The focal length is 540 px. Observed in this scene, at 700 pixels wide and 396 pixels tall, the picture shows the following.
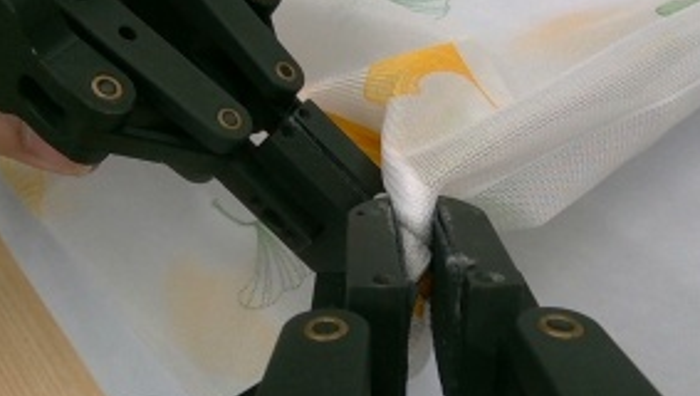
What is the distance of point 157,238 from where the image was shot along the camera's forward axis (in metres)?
0.201

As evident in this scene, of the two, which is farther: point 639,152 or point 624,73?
point 639,152

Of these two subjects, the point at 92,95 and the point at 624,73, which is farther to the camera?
the point at 624,73

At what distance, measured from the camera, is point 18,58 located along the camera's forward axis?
0.337ft

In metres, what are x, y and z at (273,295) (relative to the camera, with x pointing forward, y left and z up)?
(0.177, 0.025, -0.032)

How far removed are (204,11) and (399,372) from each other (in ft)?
0.312

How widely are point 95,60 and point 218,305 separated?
0.098m

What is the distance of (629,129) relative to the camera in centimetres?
14.7

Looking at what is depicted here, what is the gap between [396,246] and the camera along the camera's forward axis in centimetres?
8.9

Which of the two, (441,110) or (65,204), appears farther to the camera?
(65,204)

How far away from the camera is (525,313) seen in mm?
73

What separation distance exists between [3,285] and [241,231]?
0.113m

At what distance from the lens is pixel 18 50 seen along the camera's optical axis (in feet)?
0.334

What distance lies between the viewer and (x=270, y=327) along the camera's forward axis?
0.565 ft

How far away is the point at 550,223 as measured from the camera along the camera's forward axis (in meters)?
0.162

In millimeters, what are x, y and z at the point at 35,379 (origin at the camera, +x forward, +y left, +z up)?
(204, 118, -69)

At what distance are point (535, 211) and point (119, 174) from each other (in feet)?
0.532

